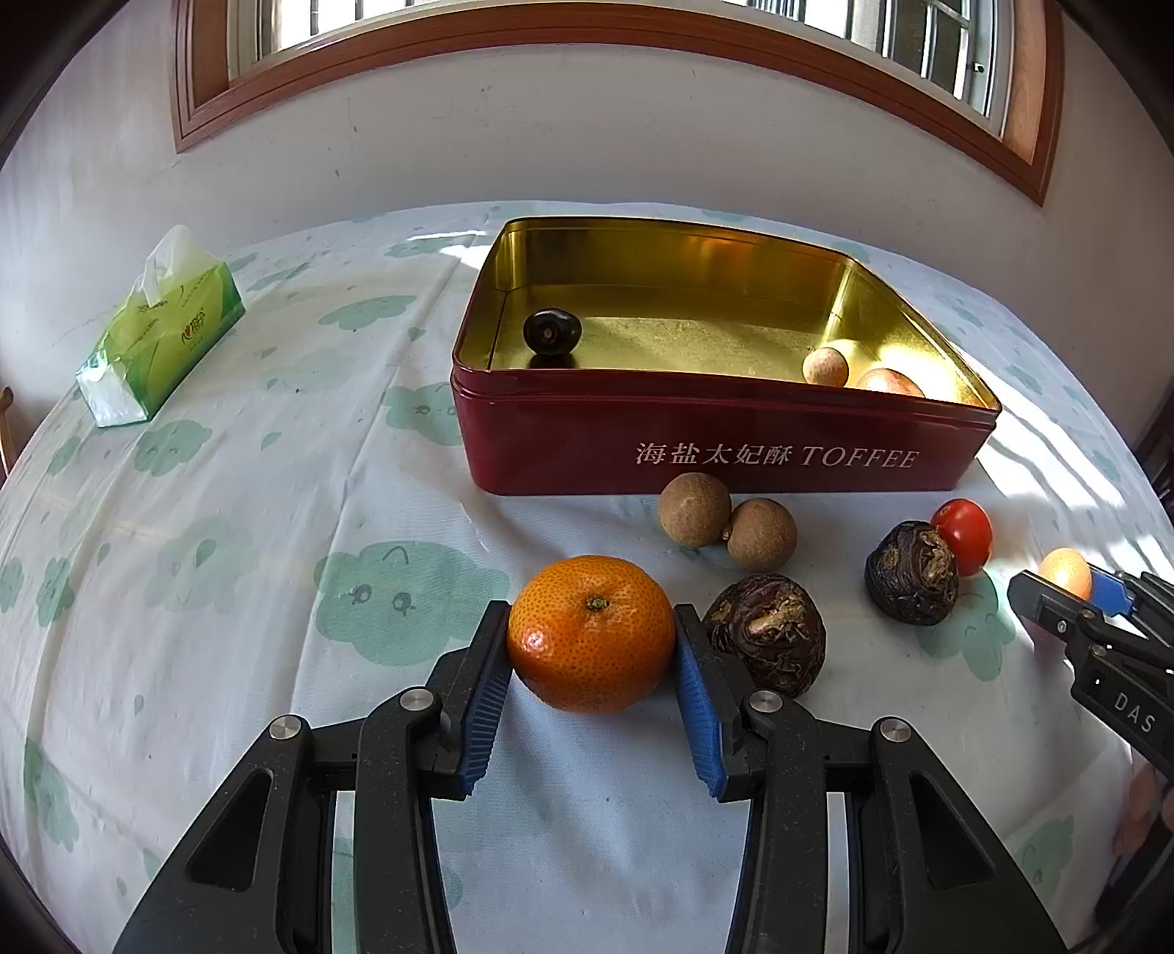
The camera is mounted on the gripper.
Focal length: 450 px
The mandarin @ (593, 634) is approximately 3.9 cm in width.
